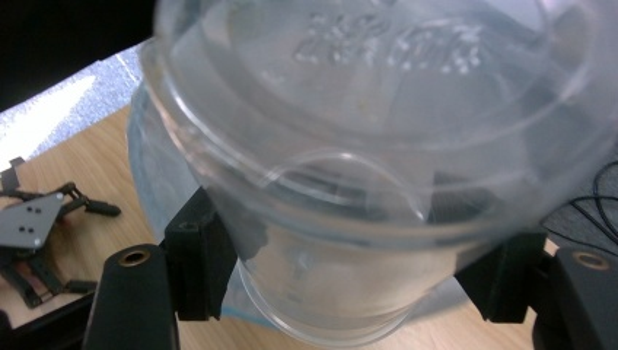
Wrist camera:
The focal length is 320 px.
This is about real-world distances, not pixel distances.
point (34, 47) to point (244, 334) dist: 47.2 inches
depth to point (70, 184): 15.8 inches
point (88, 73) camera depth: 59.3 inches
point (34, 47) camera distance: 40.1 inches
point (244, 334) camera range: 14.6 inches
point (67, 44) depth (from camera): 42.4 inches
viewer distance to point (76, 67): 45.5 inches
point (88, 73) / point (510, 330) distance: 72.7 inches
